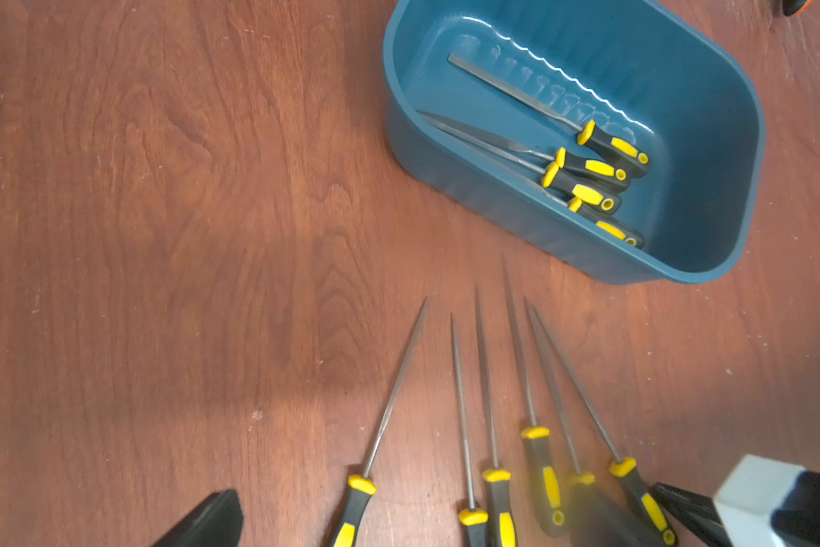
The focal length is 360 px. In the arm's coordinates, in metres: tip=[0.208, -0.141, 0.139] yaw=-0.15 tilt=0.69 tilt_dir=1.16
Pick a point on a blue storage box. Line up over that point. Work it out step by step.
Blue storage box: pixel (568, 34)
Where the gripper would land: (364, 423)
Offset right in the picture ≈ 0.144 m
Offset up in the picture ≈ 0.263 m
Picture right, in the arm's axes = (cos(yaw), sin(yaw)) = (cos(-0.15), sin(-0.15)) = (0.989, -0.149)
Picture up, in the arm's axes = (-sin(yaw), cos(yaw)) = (0.149, 0.989)
Move = offset right × picture right + offset up × picture up = 0.144 × (0.989, -0.149) + 0.263 × (0.149, 0.989) = (0.182, 0.239) m
Target = tip + move = (0.208, -0.141) + (0.182, 0.239) = (0.390, 0.098) m
Distance to move = √(0.182² + 0.239²) = 0.300 m
Lined up to begin with (within 0.02 m)? 0.300 ≥ 0.02, so no
